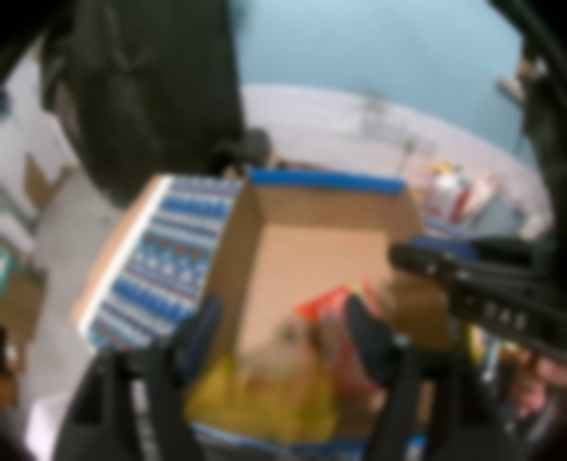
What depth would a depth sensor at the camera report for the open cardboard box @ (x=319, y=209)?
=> 33.0cm
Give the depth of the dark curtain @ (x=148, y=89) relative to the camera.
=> 35.9cm
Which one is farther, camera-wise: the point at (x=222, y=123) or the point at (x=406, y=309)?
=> the point at (x=222, y=123)
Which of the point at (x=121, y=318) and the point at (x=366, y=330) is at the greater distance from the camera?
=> the point at (x=121, y=318)
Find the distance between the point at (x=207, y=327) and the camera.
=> 8.9cm
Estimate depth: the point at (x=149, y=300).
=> 29.7cm
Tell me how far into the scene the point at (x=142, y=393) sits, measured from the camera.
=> 20.0cm
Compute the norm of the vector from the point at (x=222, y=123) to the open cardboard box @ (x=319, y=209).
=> 62.6cm
